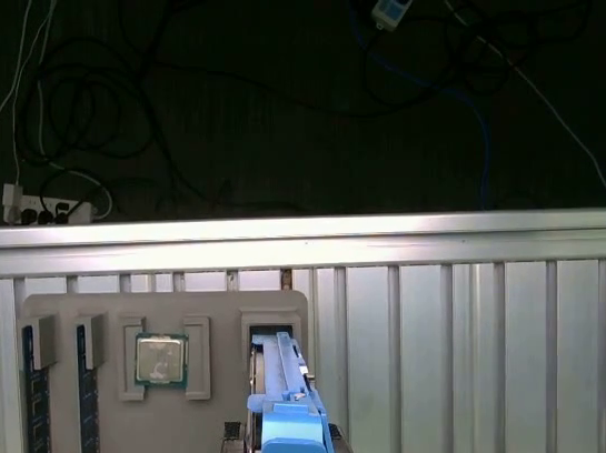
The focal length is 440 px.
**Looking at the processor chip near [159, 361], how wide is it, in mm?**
Approx. 36 millimeters.

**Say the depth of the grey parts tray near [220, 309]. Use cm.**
Approx. 32.1 centimeters.

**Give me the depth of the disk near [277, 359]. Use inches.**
Approx. 8.0 inches.

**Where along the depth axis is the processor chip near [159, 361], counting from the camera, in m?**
Approx. 0.310 meters.

